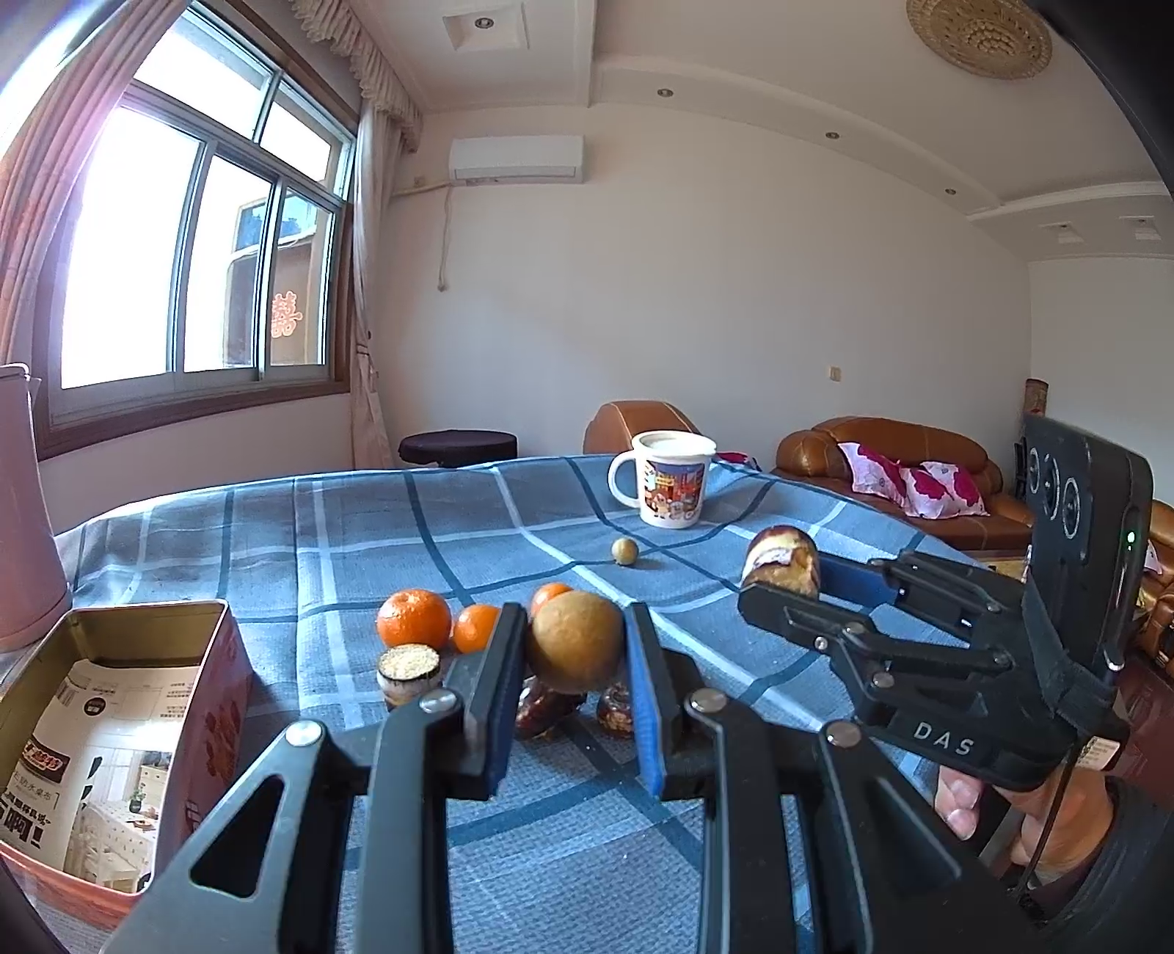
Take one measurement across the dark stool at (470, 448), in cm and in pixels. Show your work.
Physical size ≈ 58.6 cm
Opposite edges: (398, 448), (516, 448)
Apparent size = 516 - 398 = 118 px
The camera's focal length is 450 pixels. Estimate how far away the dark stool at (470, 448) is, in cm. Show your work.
Depth = focal length * physical size / apparent size = 450 * 58.6 / 118 = 223.5 cm
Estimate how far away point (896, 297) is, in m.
2.343
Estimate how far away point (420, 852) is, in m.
0.044
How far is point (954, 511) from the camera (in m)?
1.928
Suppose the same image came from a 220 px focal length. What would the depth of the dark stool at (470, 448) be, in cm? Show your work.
Depth = focal length * physical size / apparent size = 220 * 58.6 / 118 = 109.3 cm
